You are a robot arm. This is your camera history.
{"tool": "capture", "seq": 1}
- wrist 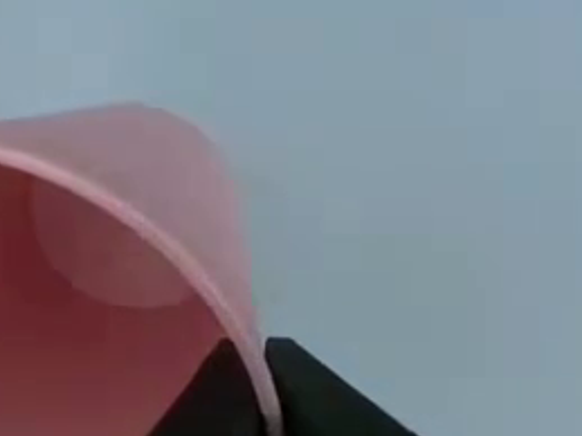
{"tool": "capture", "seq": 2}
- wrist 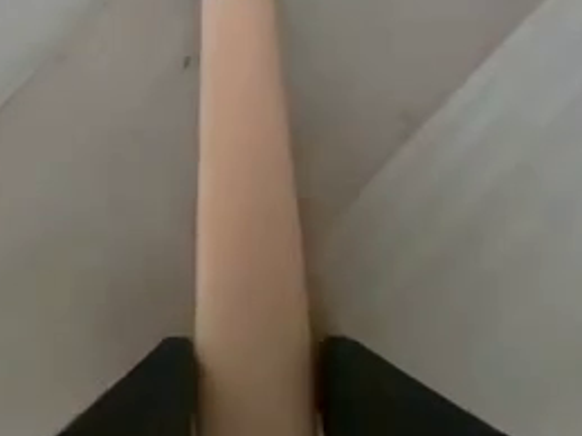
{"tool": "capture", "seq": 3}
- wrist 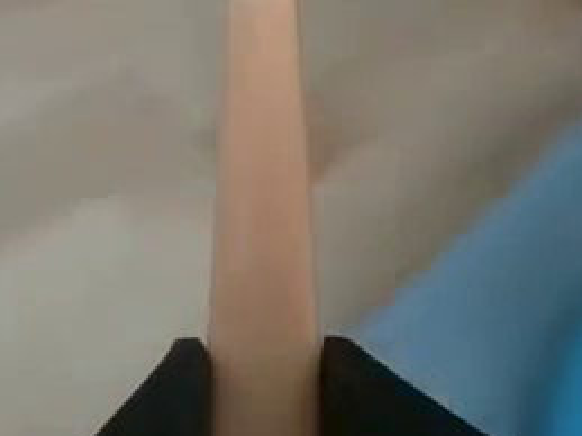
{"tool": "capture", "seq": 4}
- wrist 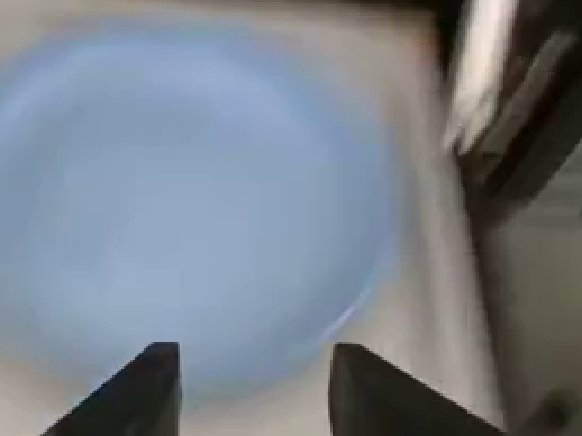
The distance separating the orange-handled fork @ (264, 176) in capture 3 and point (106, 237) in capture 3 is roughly 213 millimeters.
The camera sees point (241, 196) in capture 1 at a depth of 241 millimeters.
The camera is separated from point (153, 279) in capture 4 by 384 millimeters.
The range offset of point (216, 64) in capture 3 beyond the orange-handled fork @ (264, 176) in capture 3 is 252 millimeters.
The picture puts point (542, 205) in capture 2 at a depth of 97 millimeters.
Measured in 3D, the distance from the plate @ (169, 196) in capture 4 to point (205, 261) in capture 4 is 48 millimeters.
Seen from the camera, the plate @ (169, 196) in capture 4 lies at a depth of 418 millimeters.
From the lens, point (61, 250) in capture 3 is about 297 millimeters away.
